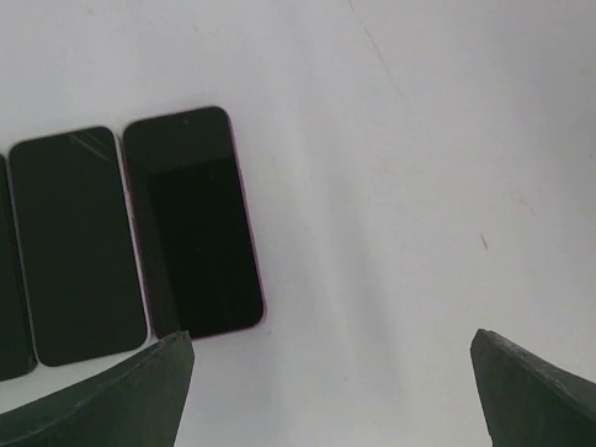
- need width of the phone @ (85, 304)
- Around 0.069 m across.
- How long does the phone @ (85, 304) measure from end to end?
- About 0.147 m, I think.
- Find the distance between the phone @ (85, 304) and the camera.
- 0.301 m.
